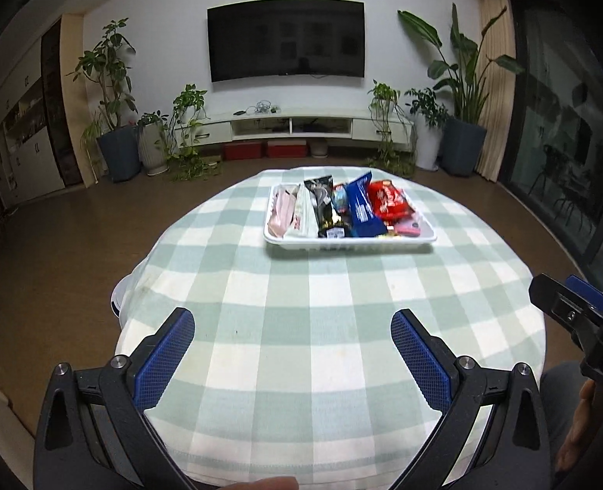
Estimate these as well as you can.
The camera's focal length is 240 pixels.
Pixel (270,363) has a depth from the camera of 0.221 m.
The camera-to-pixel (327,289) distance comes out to 0.301 m.
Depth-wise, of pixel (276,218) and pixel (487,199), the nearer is pixel (276,218).
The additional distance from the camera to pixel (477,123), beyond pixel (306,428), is 1.374 m.
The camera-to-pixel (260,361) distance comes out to 0.223 m.
